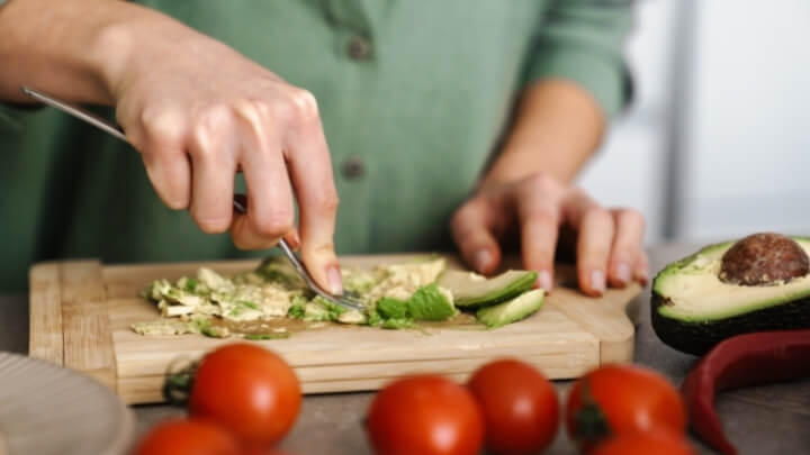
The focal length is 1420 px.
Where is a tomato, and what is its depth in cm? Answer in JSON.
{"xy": [621, 403], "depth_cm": 58.5}
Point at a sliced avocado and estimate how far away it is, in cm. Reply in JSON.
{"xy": [485, 287], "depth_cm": 80.0}
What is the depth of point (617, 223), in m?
0.904
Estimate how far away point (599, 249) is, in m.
0.867
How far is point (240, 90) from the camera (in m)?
0.737
